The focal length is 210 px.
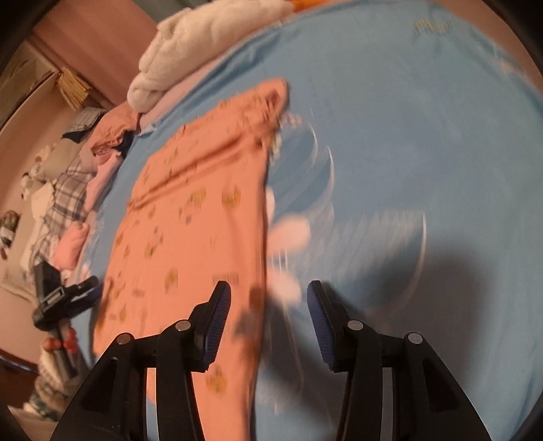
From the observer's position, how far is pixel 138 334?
0.588 ft

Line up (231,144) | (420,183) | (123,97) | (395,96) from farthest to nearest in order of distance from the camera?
(123,97) → (231,144) → (395,96) → (420,183)

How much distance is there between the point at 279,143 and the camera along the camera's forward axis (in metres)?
0.197

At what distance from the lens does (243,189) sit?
18.5 cm

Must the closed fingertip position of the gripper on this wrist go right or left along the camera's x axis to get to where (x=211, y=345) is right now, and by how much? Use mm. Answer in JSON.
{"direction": "left", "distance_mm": 26}

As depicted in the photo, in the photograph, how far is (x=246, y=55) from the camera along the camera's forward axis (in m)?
0.333

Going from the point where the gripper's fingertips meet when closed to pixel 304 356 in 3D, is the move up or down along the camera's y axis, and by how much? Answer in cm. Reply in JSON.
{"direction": "down", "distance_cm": 3.3}

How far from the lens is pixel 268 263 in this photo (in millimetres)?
141

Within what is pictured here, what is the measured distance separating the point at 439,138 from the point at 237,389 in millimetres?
234

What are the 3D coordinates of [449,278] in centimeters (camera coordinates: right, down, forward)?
(9.7, 2.4, 8.1)

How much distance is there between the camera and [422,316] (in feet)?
0.268

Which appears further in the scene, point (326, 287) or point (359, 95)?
point (359, 95)

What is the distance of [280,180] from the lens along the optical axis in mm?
174

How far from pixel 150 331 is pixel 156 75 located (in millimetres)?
646

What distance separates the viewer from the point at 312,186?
15.5 cm

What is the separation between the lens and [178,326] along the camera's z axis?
74mm

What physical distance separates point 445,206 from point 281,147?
15.4cm

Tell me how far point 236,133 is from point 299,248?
0.189 meters

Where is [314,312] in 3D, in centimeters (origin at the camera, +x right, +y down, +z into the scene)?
(2.1, 3.8, 9.6)

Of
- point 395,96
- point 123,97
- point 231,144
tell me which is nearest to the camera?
point 395,96

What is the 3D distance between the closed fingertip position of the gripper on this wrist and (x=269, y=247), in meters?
0.032

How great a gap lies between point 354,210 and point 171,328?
12.2 centimetres

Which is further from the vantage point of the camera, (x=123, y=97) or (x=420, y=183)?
(x=123, y=97)

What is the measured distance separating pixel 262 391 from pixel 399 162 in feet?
0.587

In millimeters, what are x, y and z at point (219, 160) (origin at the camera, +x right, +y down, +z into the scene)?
(-63, -87, 235)

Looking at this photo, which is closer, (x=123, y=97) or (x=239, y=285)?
(x=239, y=285)

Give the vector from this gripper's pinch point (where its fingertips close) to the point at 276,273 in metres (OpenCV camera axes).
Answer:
(0.002, -0.010, 0.007)
